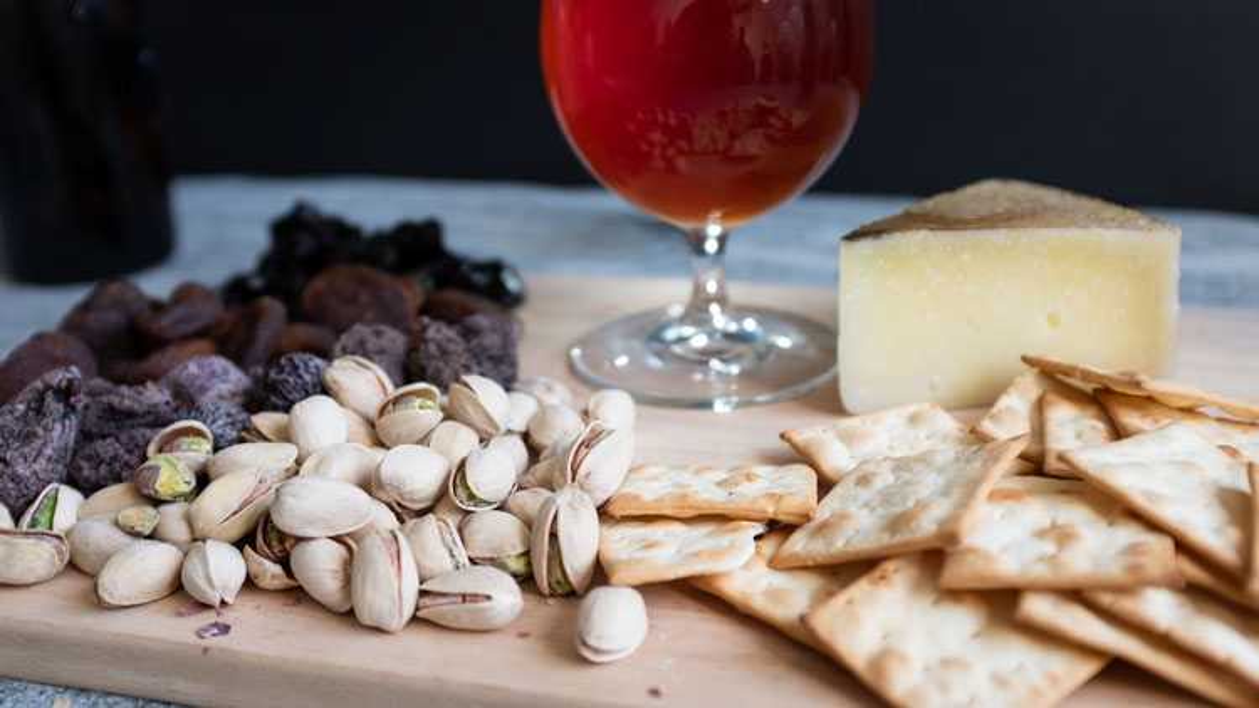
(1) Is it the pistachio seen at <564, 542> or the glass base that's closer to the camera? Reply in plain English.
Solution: The pistachio.
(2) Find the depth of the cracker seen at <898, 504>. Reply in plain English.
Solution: Somewhere near 38.3 cm.
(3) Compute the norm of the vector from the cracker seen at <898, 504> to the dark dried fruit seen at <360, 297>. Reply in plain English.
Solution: That's roughly 18.8 cm.
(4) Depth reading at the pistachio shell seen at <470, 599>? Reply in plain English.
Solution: Somewhere near 37.1 cm.
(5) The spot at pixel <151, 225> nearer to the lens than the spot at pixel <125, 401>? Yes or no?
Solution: No
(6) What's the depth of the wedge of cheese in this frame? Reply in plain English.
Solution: It's about 45.4 cm away.
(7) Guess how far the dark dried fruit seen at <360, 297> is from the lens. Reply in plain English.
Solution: About 51.3 cm from the camera.
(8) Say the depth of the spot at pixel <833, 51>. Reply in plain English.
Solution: Depth: 45.7 cm.
